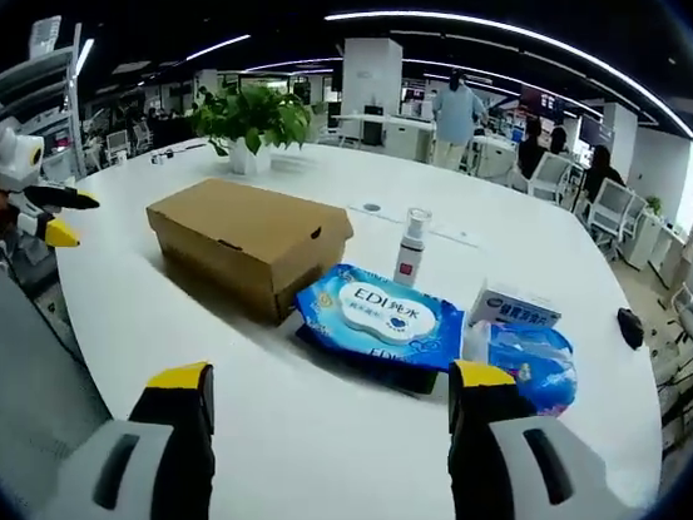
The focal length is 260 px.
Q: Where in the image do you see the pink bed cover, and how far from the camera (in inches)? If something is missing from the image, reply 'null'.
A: null
